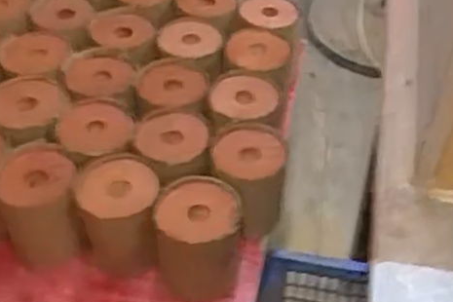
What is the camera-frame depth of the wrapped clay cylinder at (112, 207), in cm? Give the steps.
Edges: (120, 155), (119, 275)
Physical size across the view ≈ 12.7 cm
Size in the image = √((120 − 119)² + (275 − 155)²) = 120 px
Focal length ≈ 700 px
Depth = focal length × physical size / size in the image = 700 × 12.7 / 120 = 74.1 cm
